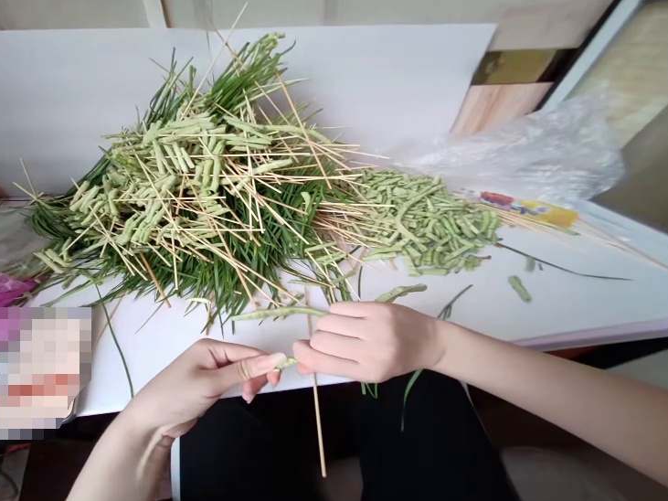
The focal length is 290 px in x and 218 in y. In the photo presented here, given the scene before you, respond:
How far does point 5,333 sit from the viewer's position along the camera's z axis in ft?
0.990

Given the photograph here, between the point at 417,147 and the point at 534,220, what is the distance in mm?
292

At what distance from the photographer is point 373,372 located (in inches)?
8.58

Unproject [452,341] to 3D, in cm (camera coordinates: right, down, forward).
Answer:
(8.7, 9.4, 26.0)

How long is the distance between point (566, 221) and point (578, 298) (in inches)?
9.78

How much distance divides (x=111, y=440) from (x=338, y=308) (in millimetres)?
201

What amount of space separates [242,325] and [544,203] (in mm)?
674

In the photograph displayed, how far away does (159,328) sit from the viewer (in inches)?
12.69

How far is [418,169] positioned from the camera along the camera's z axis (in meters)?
0.651

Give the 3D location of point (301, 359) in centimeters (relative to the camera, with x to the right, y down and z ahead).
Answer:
(-2.7, 11.1, 22.7)

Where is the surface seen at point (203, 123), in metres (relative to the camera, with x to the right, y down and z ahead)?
(-0.180, -0.236, 0.369)

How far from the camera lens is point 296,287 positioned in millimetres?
410

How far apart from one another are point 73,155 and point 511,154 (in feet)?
5.215

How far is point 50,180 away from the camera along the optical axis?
107.3 centimetres

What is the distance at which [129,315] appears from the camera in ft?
1.076

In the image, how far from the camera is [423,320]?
0.864ft

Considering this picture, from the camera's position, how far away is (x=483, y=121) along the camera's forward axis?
29.67 inches

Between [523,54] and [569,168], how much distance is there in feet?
1.200
